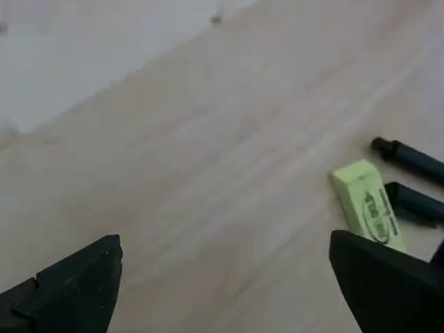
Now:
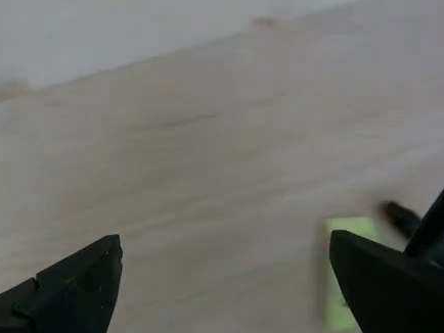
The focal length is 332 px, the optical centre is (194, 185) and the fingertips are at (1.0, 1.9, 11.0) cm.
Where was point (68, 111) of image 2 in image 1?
[63, 145]
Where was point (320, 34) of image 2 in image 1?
[263, 19]
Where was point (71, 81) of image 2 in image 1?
[58, 115]
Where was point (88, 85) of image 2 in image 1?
[76, 115]
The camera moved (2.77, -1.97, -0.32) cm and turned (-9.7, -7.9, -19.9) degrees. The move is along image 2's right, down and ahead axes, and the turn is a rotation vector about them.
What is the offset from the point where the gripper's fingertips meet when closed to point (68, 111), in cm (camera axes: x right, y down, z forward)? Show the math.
Match in image 1: (63, 145)
Lens distortion: small
With the camera's turn undone = (63, 145) rotated by (9.7, 7.9, 19.9) degrees = (139, 55)
Disparity in x = 139 - 68 = 71 px
Pixels from centre = 139 - 194 = -55 px
Depth = (focal length * move right - pixels from centre * move ahead) / disparity = (332 * 2.77 - (-55) * (-0.32)) / 71 = (919.64 - 17.6) / 71 = 902.04 / 71 = 12.7 cm
Right of the camera = (x - centre x) * depth / focal length = (68 - 194) * 12.7 / 332 = -4.8 cm
Down from the camera = (y - centre y) * depth / focal length = (111 - 185) * 12.7 / 332 = -2.8 cm
Offset = (right, down, depth) - fingertips = (-4.8, -2.8, 12.7) - (1.0, 1.9, 11.0) = (-5.8, -4.7, 1.7) cm
Between the fingers? no
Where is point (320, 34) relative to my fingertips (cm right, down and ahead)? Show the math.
Match in image 1: (263, 19)
Lens distortion: small
With the camera's turn undone = (263, 19) rotated by (9.7, 7.9, 19.9) degrees = (394, -20)
Disparity in x = 394 - 320 = 74 px
Pixels from centre = 394 - 194 = 200 px
Depth = (focal length * move right - pixels from centre * move ahead) / disparity = (332 * 2.77 - 200 * (-0.32)) / 74 = (919.64 - (-64)) / 74 = 983.64 / 74 = 13.3 cm
Right of the camera = (x - centre x) * depth / focal length = (320 - 194) * 13.3 / 332 = 5.0 cm
Down from the camera = (y - centre y) * depth / focal length = (34 - 185) * 13.3 / 332 = -6.0 cm
Offset = (right, down, depth) - fingertips = (5.0, -6.0, 13.3) - (1.0, 1.9, 11.0) = (4.0, -7.9, 2.3) cm
Between the fingers? no
